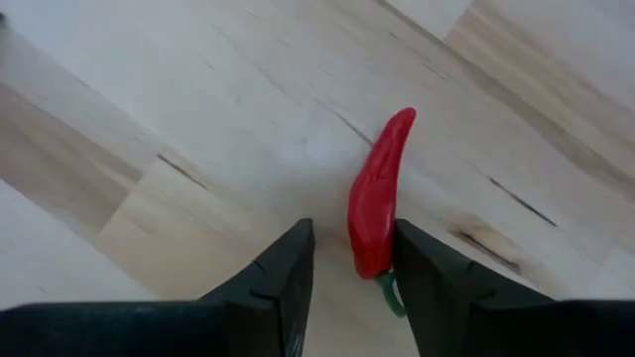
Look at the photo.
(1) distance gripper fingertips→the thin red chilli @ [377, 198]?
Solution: 18 millimetres
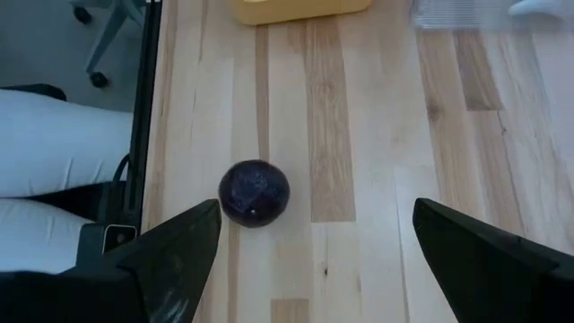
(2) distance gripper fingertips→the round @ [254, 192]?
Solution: 158 millimetres
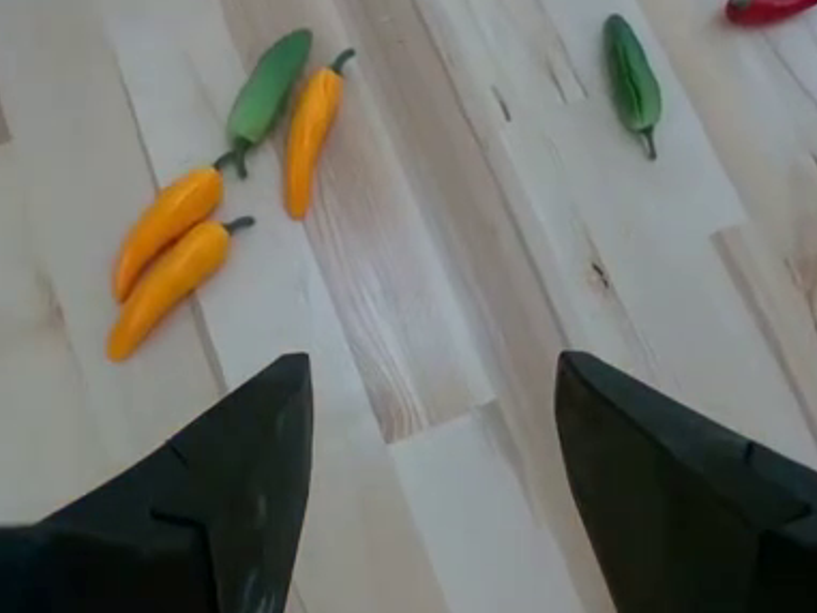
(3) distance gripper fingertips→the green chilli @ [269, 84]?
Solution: 175 millimetres
